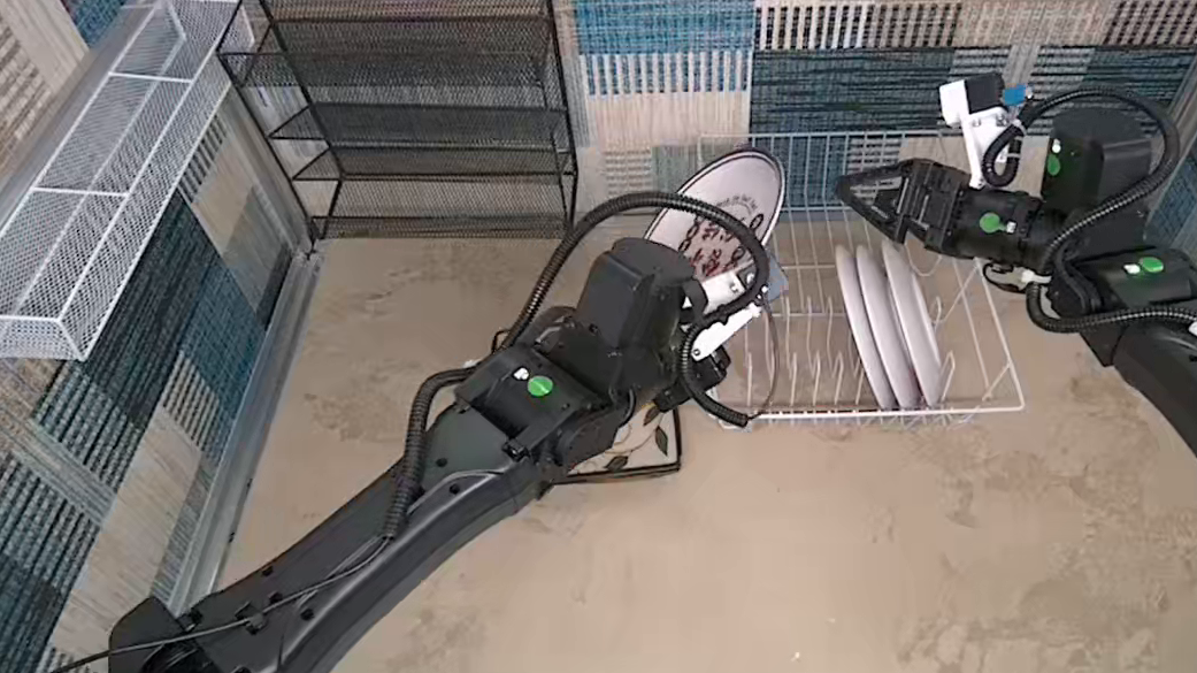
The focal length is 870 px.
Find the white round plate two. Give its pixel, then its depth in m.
(867, 346), 0.897 m
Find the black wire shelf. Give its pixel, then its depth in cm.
(412, 108), 112.1 cm
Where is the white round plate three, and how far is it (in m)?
(882, 308), 0.920 m
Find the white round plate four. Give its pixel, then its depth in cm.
(910, 301), 93.2 cm
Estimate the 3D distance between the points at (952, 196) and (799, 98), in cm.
50.0
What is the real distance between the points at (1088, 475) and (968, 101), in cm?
50.2
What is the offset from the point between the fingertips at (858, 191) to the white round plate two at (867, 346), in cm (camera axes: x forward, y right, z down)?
13.8, 3.6, 14.2
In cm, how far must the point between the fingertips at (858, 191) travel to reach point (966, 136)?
10.6
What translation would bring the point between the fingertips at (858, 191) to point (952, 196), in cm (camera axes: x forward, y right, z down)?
-9.5, 5.3, 1.6
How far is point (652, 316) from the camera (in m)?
0.557
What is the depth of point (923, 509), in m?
0.953
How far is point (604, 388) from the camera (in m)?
0.552
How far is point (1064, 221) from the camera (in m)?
0.646
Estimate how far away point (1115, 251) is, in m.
0.625
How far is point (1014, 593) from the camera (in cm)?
89.5
